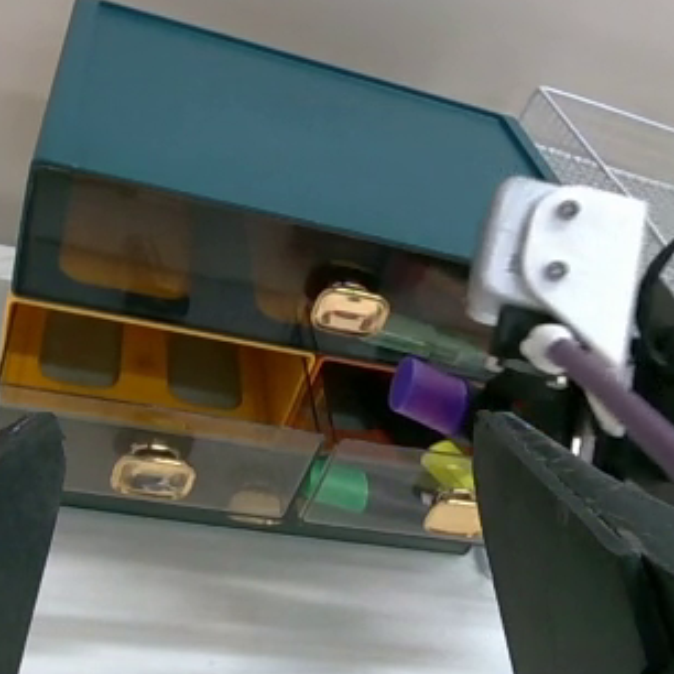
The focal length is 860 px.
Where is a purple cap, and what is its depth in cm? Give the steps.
Position in the image: (428, 395)
Edges: (419, 422), (441, 372)
Span in pixels = √((441 - 419)² + (422 - 372)²) = 55 px
Physical span ≈ 2.4 cm
Distance from the camera = focal length · physical span / span in pixels = 860 · 2.4 / 55 = 37.5 cm
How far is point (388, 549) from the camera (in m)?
0.586
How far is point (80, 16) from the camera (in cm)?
52.5
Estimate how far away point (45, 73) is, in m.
0.661
